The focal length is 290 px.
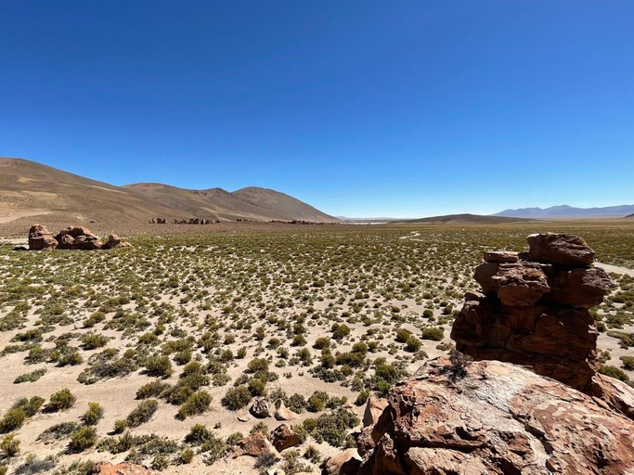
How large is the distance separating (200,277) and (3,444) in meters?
19.4

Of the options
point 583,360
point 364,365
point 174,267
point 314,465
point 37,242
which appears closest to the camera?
point 314,465

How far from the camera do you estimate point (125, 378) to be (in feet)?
34.4

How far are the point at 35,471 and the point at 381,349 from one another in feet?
37.3

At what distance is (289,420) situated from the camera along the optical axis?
334 inches

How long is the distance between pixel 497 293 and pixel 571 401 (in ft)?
18.3

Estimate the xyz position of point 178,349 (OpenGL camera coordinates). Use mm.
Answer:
(-6033, -4889, -12692)

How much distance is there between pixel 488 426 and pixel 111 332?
16258mm

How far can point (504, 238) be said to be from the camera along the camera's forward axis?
61.4 m

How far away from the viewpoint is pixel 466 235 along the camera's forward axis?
7616 centimetres

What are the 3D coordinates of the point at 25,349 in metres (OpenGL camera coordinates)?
(-12.27, -4.72, -12.17)

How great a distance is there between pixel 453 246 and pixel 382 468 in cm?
4990

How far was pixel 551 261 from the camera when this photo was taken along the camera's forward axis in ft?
29.9

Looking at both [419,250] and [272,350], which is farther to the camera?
[419,250]

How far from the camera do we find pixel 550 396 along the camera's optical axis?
4302mm

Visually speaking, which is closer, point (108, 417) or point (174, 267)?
point (108, 417)

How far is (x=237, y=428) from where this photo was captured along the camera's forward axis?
320 inches

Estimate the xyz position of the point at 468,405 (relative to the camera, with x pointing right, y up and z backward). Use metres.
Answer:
(2.14, -2.40, -4.20)

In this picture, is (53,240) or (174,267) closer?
(174,267)

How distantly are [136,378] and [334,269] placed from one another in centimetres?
2172

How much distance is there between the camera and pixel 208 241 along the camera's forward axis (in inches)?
2075

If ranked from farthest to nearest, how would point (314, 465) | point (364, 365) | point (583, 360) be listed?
point (364, 365)
point (583, 360)
point (314, 465)

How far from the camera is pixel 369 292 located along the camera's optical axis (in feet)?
75.0
